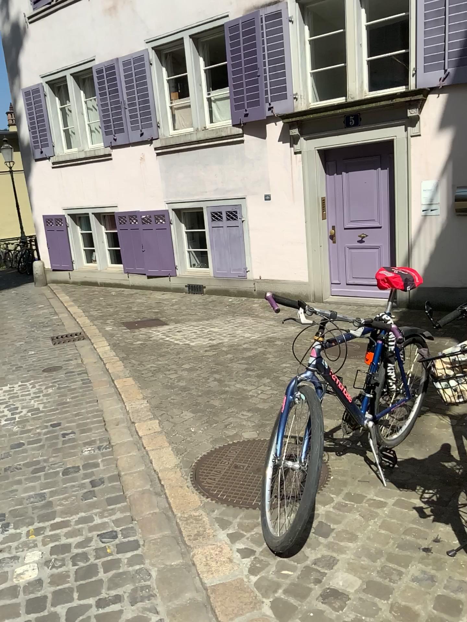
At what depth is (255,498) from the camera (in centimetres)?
240

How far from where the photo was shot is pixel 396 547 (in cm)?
204

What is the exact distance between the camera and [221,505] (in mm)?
2396

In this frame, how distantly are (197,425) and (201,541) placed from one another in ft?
4.00

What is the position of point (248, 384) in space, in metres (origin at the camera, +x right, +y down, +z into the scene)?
(0.11, 0.58, 4.00)

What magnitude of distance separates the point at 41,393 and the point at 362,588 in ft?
10.3

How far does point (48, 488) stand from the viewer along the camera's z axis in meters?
2.73

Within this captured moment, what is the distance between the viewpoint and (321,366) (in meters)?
2.18

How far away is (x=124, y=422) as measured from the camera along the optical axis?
3.53 metres

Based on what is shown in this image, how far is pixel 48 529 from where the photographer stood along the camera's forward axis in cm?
238

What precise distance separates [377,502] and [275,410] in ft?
3.99

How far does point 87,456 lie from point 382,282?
1.95 m

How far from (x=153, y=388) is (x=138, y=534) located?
1823 mm

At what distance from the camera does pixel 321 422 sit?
87.0 inches

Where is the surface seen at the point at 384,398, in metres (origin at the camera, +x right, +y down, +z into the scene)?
(0.73, 0.44, 2.54)

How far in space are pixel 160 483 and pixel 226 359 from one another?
202 centimetres

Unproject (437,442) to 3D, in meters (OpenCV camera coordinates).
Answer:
(1.14, 0.75, 2.91)

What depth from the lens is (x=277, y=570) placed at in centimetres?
193
